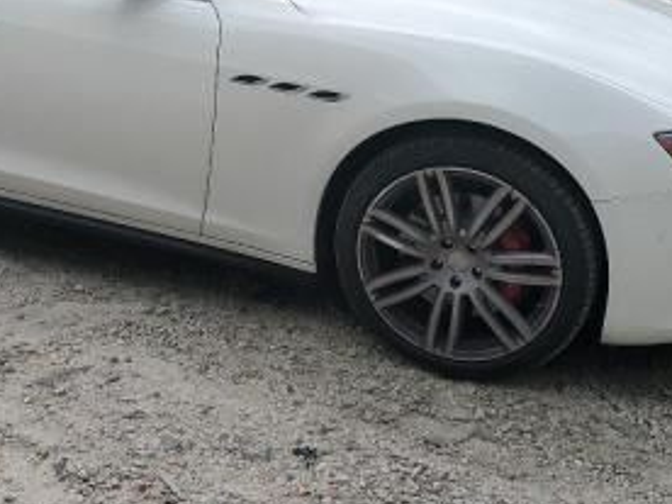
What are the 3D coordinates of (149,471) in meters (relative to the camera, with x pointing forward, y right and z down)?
(3.24, -0.47, 0.55)

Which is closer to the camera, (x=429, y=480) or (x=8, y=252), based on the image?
(x=429, y=480)

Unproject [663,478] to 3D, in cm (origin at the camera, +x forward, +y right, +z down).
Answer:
(341, 81, 56)

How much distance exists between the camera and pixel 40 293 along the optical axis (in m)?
4.17

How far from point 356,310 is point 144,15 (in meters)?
1.09

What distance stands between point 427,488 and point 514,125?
980 millimetres

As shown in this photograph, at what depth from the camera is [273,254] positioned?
3887 mm

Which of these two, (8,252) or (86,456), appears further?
(8,252)

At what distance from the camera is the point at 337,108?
3648mm

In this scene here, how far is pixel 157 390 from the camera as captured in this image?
3627 millimetres

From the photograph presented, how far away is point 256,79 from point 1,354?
3.65ft

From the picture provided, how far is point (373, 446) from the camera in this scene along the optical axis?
343 centimetres

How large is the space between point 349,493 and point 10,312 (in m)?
1.38

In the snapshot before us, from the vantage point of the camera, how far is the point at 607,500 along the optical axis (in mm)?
3297

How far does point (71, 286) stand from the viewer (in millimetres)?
4239

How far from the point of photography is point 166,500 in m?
3.13

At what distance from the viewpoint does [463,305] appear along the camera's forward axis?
12.1ft

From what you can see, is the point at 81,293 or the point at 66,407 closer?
the point at 66,407

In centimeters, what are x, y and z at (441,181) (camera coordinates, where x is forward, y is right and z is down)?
(359, 29, -20)

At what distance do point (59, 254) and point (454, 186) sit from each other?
1.59 meters

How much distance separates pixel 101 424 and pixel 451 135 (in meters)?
1.24
